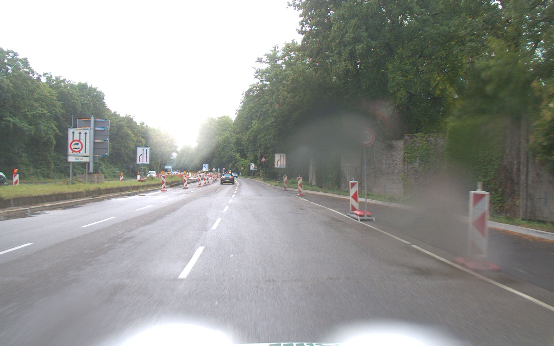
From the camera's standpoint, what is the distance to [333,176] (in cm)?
4683

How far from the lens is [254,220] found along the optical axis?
603 inches

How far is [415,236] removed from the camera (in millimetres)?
11636

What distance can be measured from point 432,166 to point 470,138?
15.0 ft

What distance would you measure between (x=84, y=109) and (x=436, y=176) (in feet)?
216

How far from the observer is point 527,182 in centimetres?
1699

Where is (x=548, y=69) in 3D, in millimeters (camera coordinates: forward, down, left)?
(15092, -3117, -8633)

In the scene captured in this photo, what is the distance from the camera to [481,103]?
23.8 m

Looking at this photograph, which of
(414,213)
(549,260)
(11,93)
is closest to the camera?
(549,260)

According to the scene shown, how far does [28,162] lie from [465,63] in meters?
56.9

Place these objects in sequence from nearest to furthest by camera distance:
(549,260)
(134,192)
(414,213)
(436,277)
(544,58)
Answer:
1. (436,277)
2. (549,260)
3. (544,58)
4. (414,213)
5. (134,192)

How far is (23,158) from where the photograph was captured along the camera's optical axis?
186 feet

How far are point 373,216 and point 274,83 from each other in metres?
45.6

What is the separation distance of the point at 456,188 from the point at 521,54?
6476 millimetres

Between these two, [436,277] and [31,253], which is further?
[31,253]

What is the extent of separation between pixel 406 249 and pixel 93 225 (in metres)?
8.82

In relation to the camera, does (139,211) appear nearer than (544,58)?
No

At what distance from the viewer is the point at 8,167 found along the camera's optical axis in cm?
5985

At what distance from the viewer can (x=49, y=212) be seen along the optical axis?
18.1 metres

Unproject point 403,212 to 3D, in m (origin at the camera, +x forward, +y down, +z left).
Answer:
(19.07, 1.63, -5.00)

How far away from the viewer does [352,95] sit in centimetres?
3416

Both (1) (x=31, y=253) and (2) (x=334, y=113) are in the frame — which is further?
(2) (x=334, y=113)

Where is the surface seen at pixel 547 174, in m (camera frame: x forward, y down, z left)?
(16.80, 0.13, -9.58)
